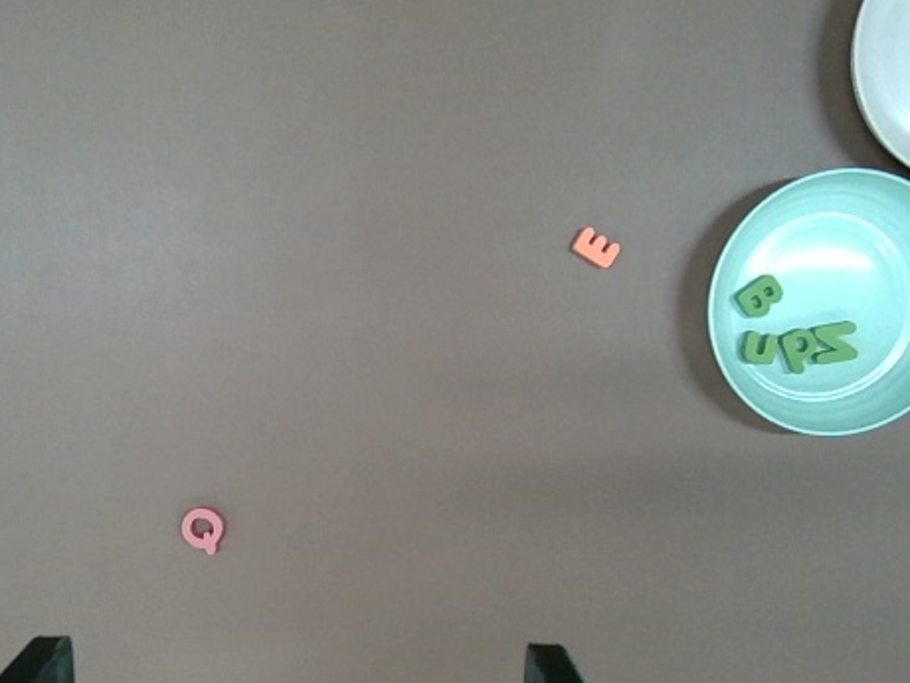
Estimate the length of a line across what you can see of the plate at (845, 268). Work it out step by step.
Actual size: about 19.9 cm
Edges: (841, 169), (841, 434)
Size in the image = 434 - 169 = 265 px
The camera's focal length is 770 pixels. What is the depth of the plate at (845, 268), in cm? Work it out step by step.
Distance from the camera = focal length * actual size / size in the image = 770 * 19.9 / 265 = 57.8 cm
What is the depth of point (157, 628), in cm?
63.4
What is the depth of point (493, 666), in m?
0.636
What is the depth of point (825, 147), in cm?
58.0
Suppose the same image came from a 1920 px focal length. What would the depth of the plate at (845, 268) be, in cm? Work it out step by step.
Distance from the camera = focal length * actual size / size in the image = 1920 * 19.9 / 265 = 144.2 cm
